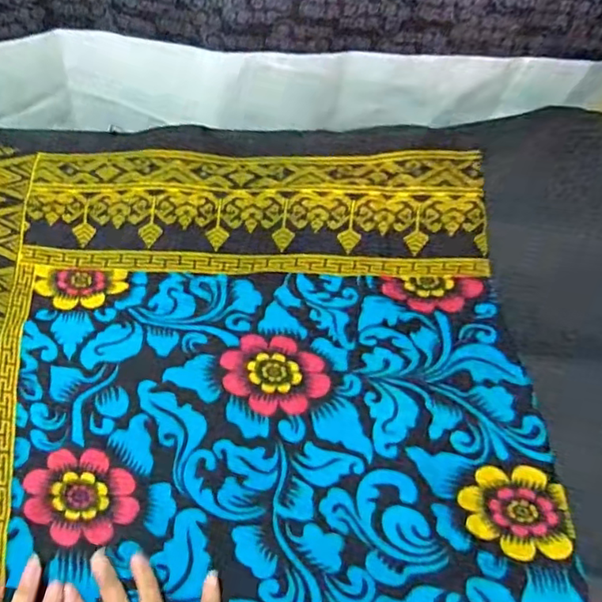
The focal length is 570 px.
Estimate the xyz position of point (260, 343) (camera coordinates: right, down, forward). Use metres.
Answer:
(-0.040, 0.040, 0.495)

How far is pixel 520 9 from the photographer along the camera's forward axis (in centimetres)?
75.0

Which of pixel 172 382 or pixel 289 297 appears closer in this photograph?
pixel 172 382

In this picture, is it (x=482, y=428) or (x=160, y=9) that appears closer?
(x=482, y=428)

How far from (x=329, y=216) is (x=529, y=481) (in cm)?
28.2

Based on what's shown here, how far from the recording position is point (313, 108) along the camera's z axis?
0.82 metres

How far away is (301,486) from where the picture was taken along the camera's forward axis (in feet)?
1.47

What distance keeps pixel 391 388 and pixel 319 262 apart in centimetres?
14.4

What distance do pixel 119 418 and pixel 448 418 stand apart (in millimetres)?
270

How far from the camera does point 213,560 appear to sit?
399mm

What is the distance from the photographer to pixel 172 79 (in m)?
0.78

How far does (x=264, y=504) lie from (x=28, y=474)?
0.19 meters

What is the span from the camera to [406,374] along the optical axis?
51.1 cm

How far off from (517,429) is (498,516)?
0.242 ft

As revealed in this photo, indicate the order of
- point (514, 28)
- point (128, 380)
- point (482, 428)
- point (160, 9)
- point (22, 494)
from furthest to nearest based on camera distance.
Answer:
point (514, 28) > point (160, 9) > point (482, 428) > point (128, 380) > point (22, 494)

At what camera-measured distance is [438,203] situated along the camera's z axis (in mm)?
601

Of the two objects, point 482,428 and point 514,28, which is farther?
point 514,28

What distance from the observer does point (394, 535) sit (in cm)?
43.9

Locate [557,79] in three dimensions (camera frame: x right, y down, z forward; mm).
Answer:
(306, -274, 856)

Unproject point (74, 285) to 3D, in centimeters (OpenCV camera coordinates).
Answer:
(-21.6, -1.3, 50.3)

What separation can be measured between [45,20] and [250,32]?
248 mm

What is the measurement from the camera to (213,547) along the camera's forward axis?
1.327 ft

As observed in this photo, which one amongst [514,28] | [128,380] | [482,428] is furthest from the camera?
[514,28]
